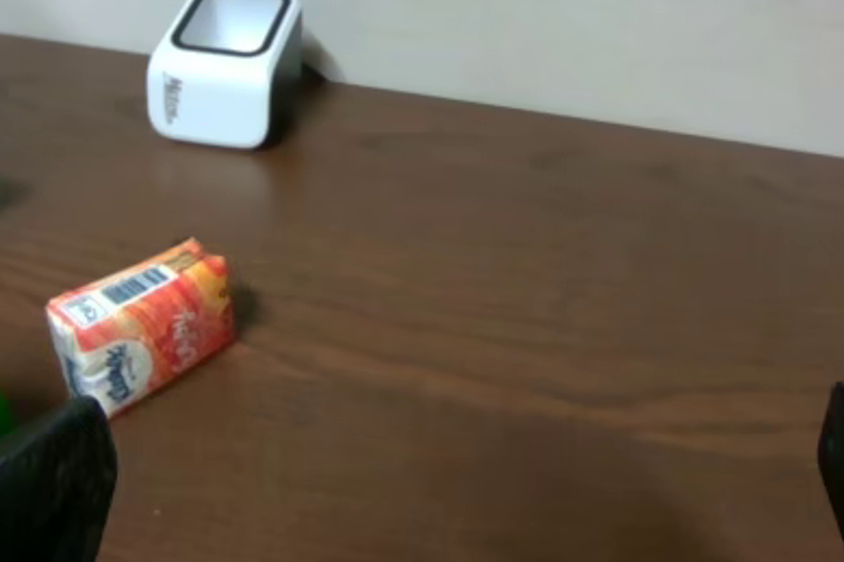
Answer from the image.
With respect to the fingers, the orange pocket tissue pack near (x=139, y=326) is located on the left.
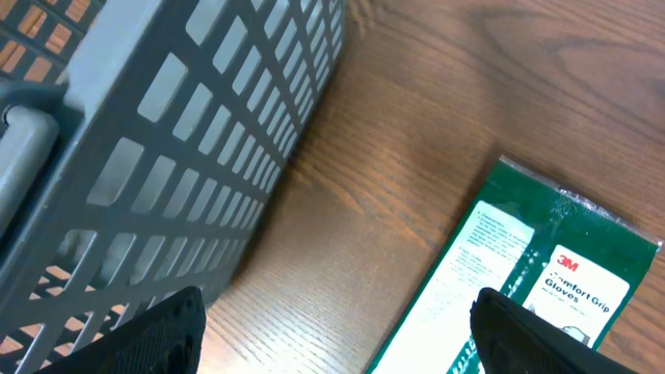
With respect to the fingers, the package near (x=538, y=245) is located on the right.
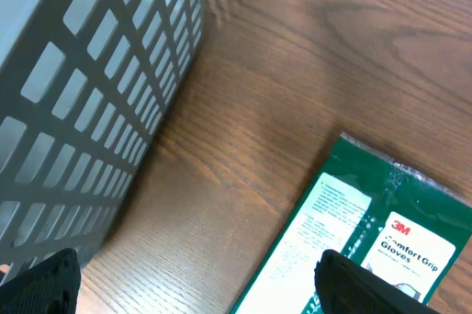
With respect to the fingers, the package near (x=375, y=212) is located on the right.
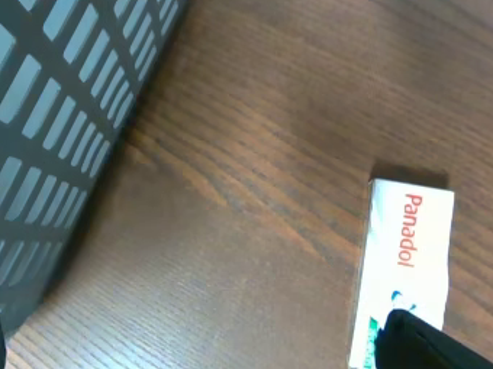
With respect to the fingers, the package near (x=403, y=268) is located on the right.
